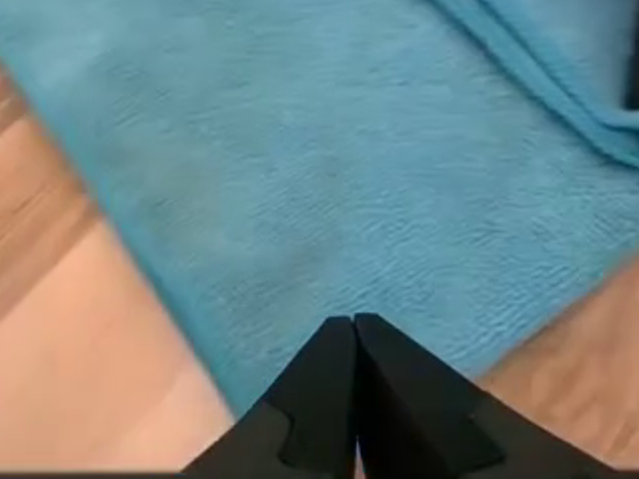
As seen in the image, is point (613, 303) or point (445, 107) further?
point (445, 107)

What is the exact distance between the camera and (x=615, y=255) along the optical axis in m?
0.159

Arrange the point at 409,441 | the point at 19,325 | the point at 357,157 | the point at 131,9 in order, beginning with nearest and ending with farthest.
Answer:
the point at 409,441, the point at 19,325, the point at 357,157, the point at 131,9

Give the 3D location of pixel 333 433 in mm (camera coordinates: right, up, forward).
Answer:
(1, -19, 66)

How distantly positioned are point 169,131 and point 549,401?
0.116m

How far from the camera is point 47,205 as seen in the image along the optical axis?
0.165m

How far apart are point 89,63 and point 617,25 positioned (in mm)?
155

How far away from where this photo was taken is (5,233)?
16.2 centimetres

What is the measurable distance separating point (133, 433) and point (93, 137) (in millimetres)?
81

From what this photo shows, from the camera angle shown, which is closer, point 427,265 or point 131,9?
point 427,265

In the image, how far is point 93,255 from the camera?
0.159 meters

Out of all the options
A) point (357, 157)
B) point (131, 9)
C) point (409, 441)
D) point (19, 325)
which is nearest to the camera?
point (409, 441)

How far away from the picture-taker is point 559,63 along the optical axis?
183 millimetres

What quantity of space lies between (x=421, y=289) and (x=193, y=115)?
78mm

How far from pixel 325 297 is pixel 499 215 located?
1.93 inches

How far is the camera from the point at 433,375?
0.081 meters

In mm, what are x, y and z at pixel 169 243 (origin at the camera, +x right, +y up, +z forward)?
(-38, -1, 160)

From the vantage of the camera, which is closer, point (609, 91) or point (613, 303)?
point (613, 303)

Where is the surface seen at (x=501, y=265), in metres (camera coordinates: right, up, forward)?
(0.043, -0.006, 0.158)

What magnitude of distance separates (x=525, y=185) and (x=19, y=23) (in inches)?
6.15

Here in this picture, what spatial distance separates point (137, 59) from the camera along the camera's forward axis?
0.187 meters

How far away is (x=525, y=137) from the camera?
174 mm

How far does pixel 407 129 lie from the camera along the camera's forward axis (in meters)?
0.175
